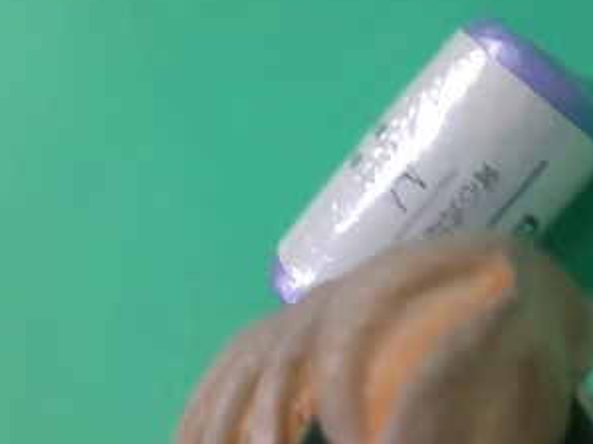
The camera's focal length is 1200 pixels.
<question>does the point at (518, 221) sit closer to the lens than the point at (213, 266) does
Reply YES or NO.</question>
<answer>YES.</answer>
<question>does the point at (137, 411) sit closer to the lens than the point at (540, 74) does
Reply YES or NO.</question>
<answer>NO.</answer>
<question>How much distance separates the camera from the point at (242, 248)? Reply in plain English.</question>
<answer>About 49.8 centimetres from the camera.</answer>
<question>Please report the distance between the lens and the point at (28, 387). Reply in plain English.</question>
<answer>About 54.9 centimetres.</answer>
